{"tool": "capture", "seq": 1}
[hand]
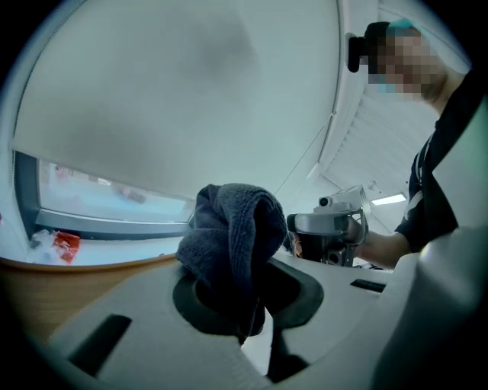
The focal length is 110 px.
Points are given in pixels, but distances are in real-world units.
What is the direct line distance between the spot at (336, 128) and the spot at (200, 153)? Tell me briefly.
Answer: ~238.7 centimeters
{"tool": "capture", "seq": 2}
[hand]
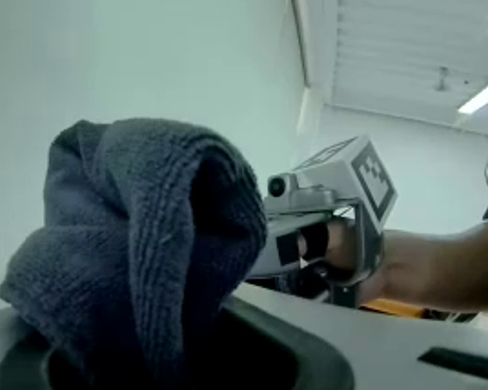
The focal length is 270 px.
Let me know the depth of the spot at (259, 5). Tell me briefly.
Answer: It's roughly 118.0 centimeters from the lens.
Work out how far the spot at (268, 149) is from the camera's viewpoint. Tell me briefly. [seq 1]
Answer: 70.4 centimeters.
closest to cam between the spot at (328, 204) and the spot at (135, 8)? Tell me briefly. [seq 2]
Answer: The spot at (328, 204).
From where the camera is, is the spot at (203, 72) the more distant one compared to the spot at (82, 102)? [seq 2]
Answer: Yep
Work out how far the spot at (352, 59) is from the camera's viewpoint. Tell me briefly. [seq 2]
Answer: The camera is 309.2 centimeters from the spot at (352, 59).
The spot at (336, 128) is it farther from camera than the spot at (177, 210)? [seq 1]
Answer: Yep
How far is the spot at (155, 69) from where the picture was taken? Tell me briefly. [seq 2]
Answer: 57.4 centimeters from the camera.
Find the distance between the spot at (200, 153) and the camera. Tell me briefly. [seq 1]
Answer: The depth is 38.7 centimeters.
